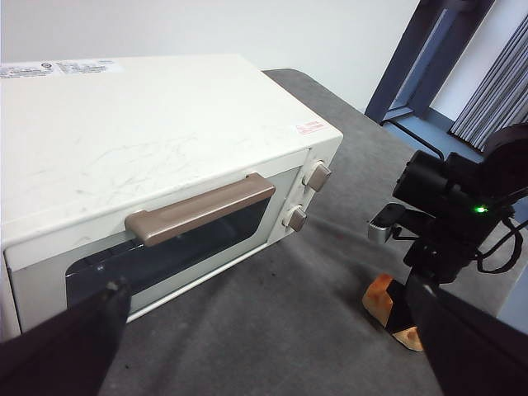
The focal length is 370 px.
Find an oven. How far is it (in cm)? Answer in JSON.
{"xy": [149, 140], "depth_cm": 32.3}
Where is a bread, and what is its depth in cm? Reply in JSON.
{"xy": [379, 298], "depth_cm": 50.4}
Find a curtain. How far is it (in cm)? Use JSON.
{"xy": [495, 82], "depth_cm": 292.5}
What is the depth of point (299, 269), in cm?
54.5
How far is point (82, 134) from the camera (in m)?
0.301
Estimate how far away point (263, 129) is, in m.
0.399
